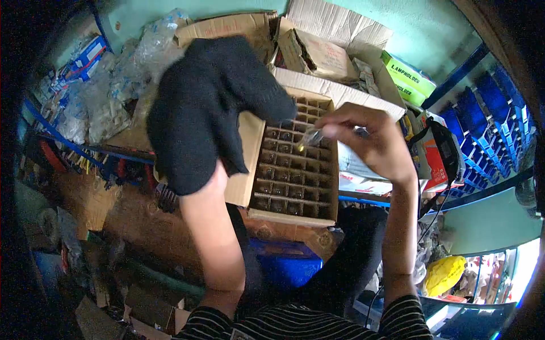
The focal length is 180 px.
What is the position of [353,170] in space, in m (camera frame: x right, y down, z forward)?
(0.138, -0.009, 0.317)

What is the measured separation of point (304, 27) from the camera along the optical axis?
40.1 centimetres

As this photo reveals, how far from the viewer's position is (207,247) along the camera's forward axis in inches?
7.44

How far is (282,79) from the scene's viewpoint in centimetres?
32.9

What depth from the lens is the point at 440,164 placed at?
362 mm

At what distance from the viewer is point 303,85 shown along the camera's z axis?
0.335m

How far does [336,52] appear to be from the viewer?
382mm

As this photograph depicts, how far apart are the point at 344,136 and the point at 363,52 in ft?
1.578

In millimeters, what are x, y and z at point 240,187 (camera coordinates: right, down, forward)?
(-58, 18, 242)

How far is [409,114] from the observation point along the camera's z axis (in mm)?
465

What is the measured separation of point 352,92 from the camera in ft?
1.065

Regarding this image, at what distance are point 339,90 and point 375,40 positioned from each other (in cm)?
32.0

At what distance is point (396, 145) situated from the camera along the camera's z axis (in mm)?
176

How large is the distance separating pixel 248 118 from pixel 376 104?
28.5 centimetres

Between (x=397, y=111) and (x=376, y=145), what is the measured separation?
0.857ft

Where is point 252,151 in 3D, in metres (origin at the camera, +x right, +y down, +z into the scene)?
(-0.046, -0.036, 0.269)
